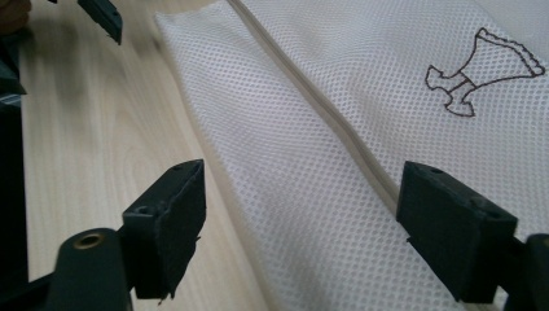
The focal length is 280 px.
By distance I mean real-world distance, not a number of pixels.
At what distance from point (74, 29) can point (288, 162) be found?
24.9cm

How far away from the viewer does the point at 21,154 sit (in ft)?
0.662

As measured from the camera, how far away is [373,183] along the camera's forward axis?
17.2 centimetres

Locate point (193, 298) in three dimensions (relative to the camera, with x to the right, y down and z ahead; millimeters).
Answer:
(-42, 75, 147)

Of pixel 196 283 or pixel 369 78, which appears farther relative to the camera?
pixel 369 78

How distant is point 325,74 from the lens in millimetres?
215

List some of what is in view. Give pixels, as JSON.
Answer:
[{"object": "mesh", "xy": [363, 97]}]

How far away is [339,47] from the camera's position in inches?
9.15

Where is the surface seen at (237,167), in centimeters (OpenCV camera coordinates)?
(-2.3, 0.8, 18.1)

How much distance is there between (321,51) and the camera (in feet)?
0.760

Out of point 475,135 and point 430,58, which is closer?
point 475,135

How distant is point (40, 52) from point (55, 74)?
0.120 feet

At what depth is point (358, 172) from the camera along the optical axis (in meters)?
0.176

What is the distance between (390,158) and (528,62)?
131 millimetres

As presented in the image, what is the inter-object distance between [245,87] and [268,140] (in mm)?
51

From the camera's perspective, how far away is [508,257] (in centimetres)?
6.5

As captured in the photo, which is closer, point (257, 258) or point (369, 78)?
point (257, 258)

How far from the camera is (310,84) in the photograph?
211 mm
